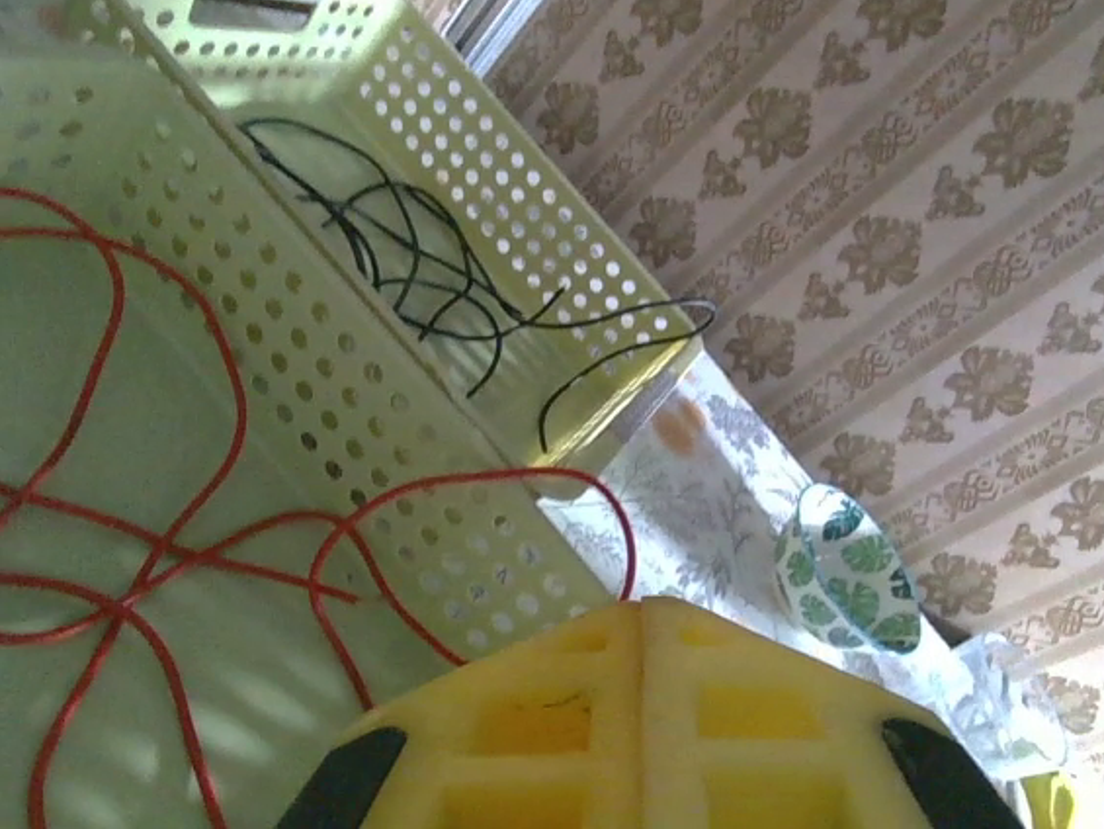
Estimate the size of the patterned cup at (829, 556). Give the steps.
True size ≈ 10.6 cm
Endpoints: (800, 497), (875, 648)
Size in pixels = √((875 − 800)² + (648 − 497)²) = 169 px
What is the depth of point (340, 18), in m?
0.44
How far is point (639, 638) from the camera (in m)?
0.08
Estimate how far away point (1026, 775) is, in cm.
51.5
